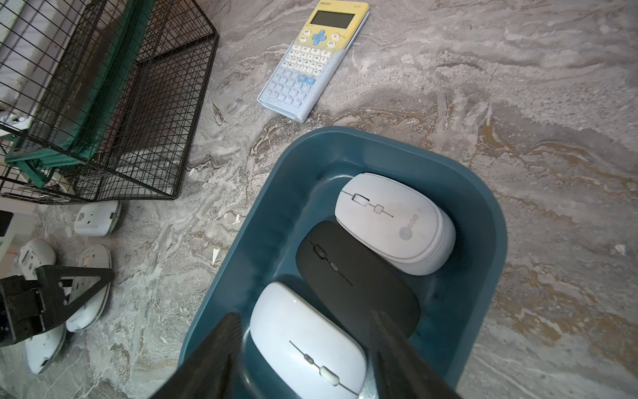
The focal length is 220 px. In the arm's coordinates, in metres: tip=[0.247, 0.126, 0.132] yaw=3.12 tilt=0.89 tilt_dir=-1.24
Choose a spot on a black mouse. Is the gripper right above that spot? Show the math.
Black mouse: at (353, 280)
Going straight down, the gripper lands at: (354, 306)
Error right in the picture ≈ 0.000 m
Error up in the picture ≈ 0.018 m
Picture right, in the arm's axes = (cos(yaw), sin(yaw)) = (cos(3.12), sin(3.12)) = (-1.000, 0.022)
Picture up, in the arm's axes = (-sin(yaw), cos(yaw)) = (-0.022, -1.000)
Move = error right × picture right + error up × picture up = 0.000 × (-1.000, 0.022) + 0.018 × (-0.022, -1.000) = (0.000, -0.018) m
Target = tip + move = (0.247, 0.126) + (0.000, -0.018) = (0.247, 0.108) m
Distance to move = √(0.000² + (-0.018)²) = 0.018 m
Lined up (within 0.02 m)? 0.018 < 0.02, so yes
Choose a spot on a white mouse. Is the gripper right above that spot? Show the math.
White mouse: at (313, 355)
Going straight down, the gripper lands at: (354, 306)
Error right in the picture ≈ -0.034 m
Error up in the picture ≈ -0.034 m
Picture right, in the arm's axes = (cos(yaw), sin(yaw)) = (cos(3.12), sin(3.12)) = (-1.000, 0.022)
Picture up, in the arm's axes = (-sin(yaw), cos(yaw)) = (-0.022, -1.000)
Move = error right × picture right + error up × picture up = -0.034 × (-1.000, 0.022) + (-0.034) × (-0.022, -1.000) = (0.035, 0.033) m
Target = tip + move = (0.247, 0.126) + (0.035, 0.033) = (0.282, 0.159) m
Distance to move = √(0.035² + 0.033²) = 0.048 m
Lined up (within 0.02 m)? 0.048 ≥ 0.02, so no
